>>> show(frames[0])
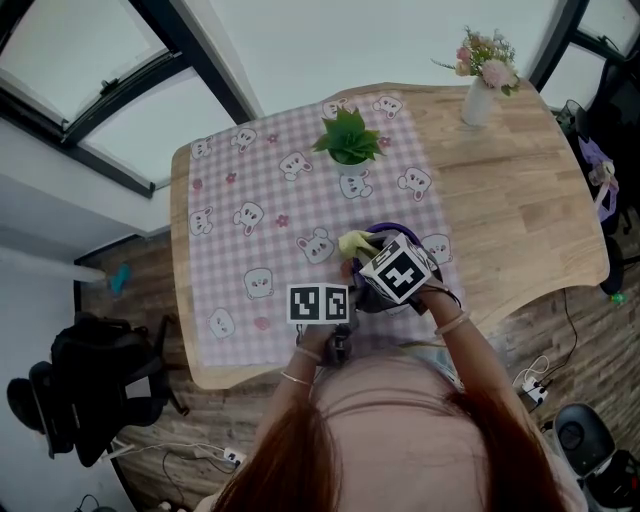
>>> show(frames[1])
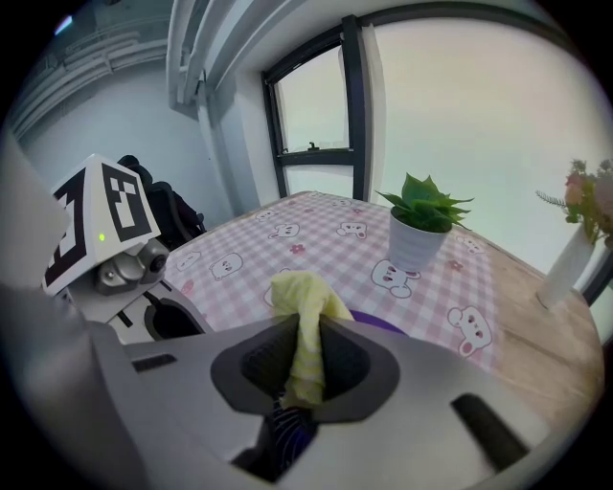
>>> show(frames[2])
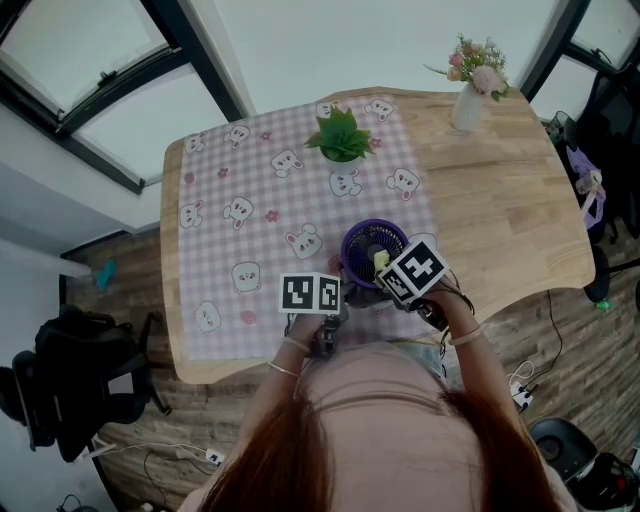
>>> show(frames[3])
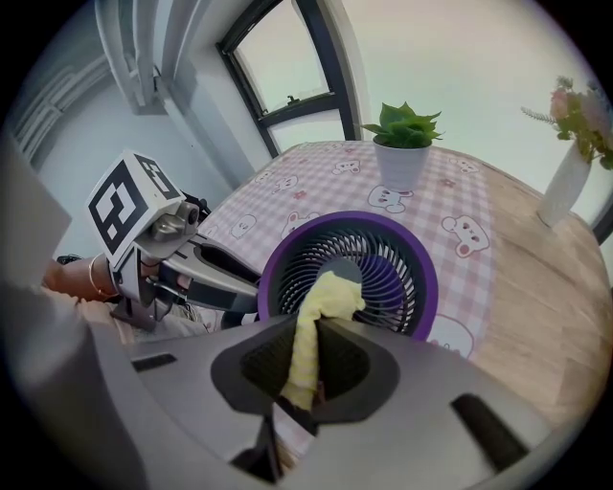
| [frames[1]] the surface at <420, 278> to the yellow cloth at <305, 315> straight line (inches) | 9.3 |
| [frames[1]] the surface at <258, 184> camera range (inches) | 51.6 |
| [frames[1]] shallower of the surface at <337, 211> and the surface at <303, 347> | surface at <303, 347> |
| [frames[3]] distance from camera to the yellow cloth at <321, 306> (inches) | 4.1 |
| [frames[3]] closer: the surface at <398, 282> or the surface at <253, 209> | surface at <398, 282> |
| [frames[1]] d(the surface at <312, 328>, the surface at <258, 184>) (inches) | 57.6 |
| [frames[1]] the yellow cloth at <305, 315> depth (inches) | 4.0 |
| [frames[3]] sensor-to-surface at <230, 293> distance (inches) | 4.5 |
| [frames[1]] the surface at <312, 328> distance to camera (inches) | 3.8 |
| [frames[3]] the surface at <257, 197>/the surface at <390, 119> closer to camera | surface at <390, 119> |
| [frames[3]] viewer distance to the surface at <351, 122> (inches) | 26.5 |
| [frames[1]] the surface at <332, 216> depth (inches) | 17.9 |
